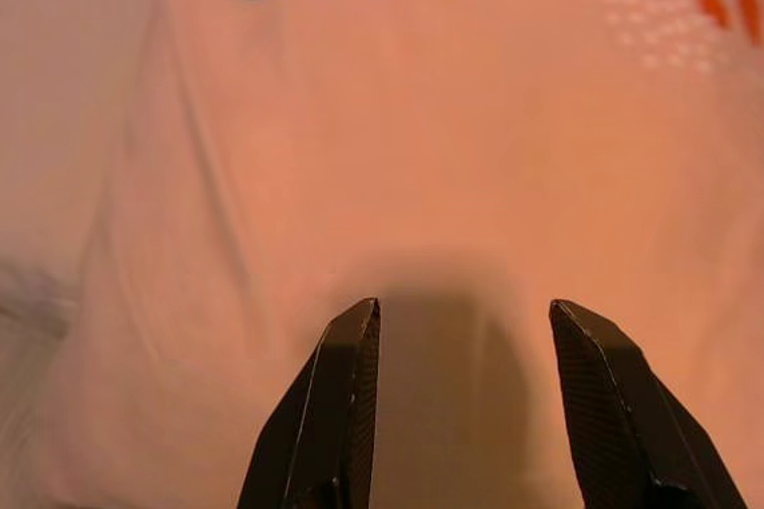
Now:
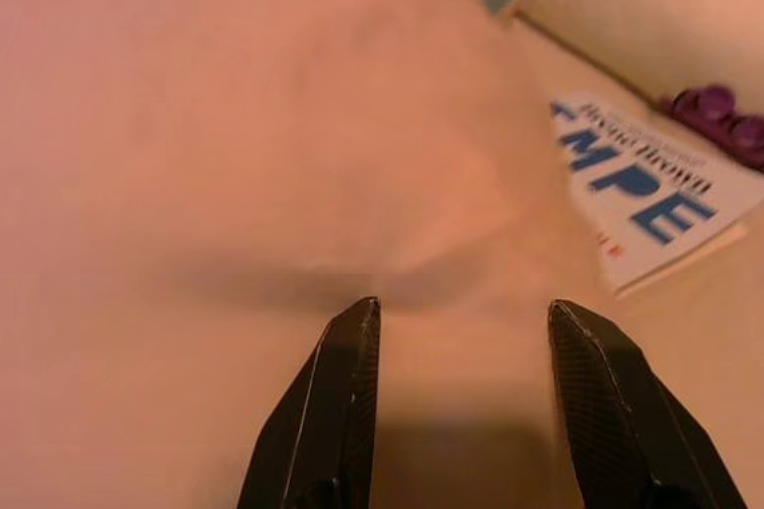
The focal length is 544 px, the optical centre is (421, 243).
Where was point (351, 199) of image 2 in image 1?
[728, 431]
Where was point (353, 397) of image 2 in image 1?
on the gripper
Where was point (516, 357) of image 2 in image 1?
out of view
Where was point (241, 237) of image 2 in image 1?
hidden
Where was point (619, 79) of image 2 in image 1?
out of view
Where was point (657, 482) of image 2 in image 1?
on the gripper
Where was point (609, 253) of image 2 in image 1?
out of view
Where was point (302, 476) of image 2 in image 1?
on the gripper
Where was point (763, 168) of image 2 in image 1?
out of view
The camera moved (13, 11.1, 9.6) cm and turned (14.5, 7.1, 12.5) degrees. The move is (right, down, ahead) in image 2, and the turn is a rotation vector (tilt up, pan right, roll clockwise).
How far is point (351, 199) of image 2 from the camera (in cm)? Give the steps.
Match in image 1: (728, 431)
Lens distortion: small
Corrected for the turn = (728, 431) rotated by (-14.5, -7.1, -12.5) degrees = (721, 512)
Shift in x = 721 - 351 = 370 px
Pixels from centre = 721 - 421 = 300 px
Depth = (focal length · move right - pixels from centre · move ahead) / shift = (544 · 13 - 300 · 9.6) / 370 = (7072 - 2880) / 370 = 4192 / 370 = 11.3 cm
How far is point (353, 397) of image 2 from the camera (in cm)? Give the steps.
Match in image 1: it moves with the camera, so can't triangulate
Estimated depth ≈ 7.8 cm
